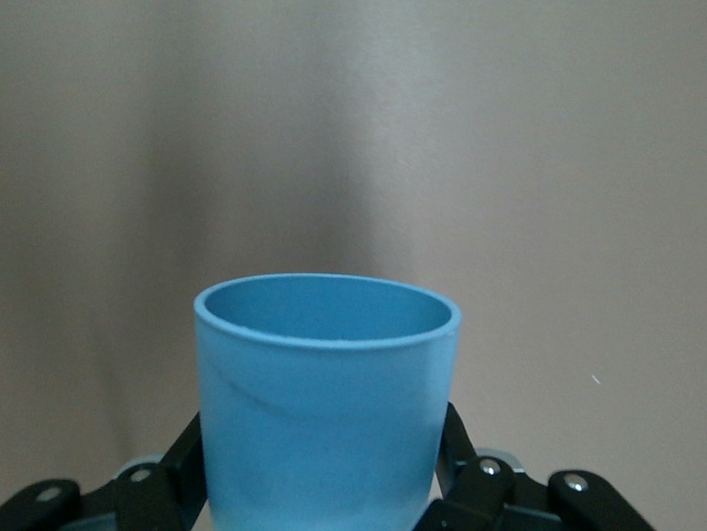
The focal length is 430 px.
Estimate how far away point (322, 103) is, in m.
0.27
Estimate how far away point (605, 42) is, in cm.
27.2
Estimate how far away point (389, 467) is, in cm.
11.0
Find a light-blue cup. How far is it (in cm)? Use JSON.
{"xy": [325, 370], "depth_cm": 9.8}
